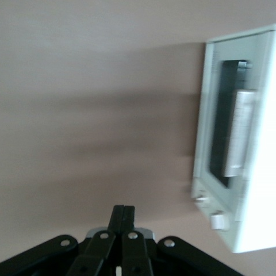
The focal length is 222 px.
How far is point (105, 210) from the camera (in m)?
0.529
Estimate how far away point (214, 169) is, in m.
0.435
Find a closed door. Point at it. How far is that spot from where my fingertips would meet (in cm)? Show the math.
Where the fingertips would meet: pixel (127, 214), depth: about 15.5 cm
Closed door: pixel (213, 115), depth: about 43.6 cm
Ahead = object depth - fingertip depth = 43.6 - 15.5 = 28.1 cm
Right of the fingertips: about 15.1 cm
Down from the fingertips: about -9.9 cm
Straight-line distance = sqrt(ahead^2 + right^2 + down^2) = sqrt(28.1^2 + 15.1^2 + (-9.9)^2) = 33.4 cm
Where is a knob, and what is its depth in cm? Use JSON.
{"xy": [218, 221], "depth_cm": 41.0}
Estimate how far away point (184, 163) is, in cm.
53.8
